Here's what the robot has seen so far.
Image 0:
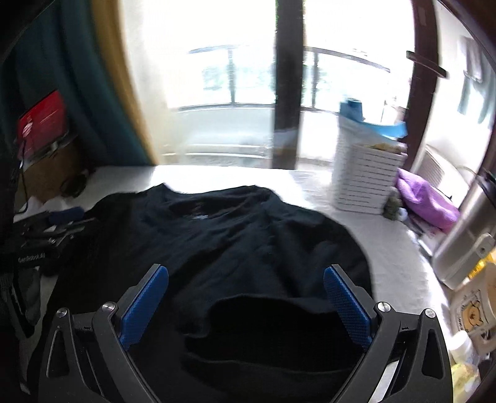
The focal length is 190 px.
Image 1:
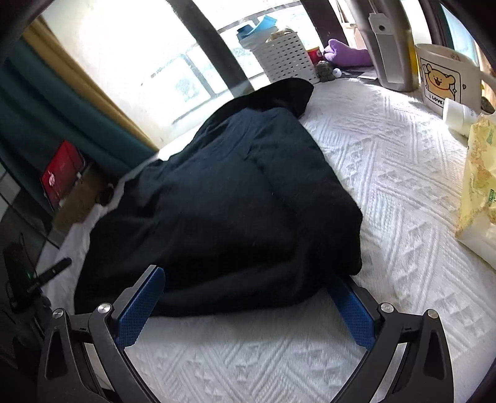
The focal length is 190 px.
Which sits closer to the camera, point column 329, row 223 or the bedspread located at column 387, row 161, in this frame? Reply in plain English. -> I'd say point column 329, row 223.
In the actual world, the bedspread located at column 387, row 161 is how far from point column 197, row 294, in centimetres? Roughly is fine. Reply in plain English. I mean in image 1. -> They're about 20 cm apart.
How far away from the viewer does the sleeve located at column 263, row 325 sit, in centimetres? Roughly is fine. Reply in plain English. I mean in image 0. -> Close to 16 cm.
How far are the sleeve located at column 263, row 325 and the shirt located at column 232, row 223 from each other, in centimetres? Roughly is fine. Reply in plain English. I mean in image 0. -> My estimate is 14 cm.
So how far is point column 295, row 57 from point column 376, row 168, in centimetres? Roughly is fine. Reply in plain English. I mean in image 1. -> It's about 28 cm.
